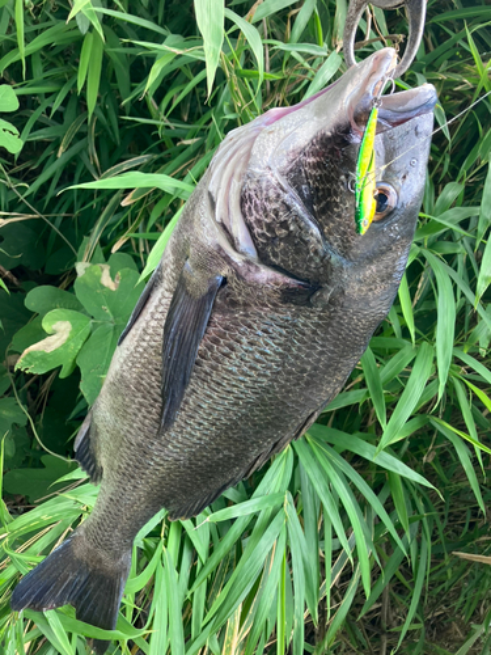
farther one between the dark fish body at (242,326) and the green and yellow lure at (365,177)	the dark fish body
the dark fish body at (242,326) span across	13.9 cm
longer object the green and yellow lure at (365,177) vs the dark fish body at (242,326)	the dark fish body
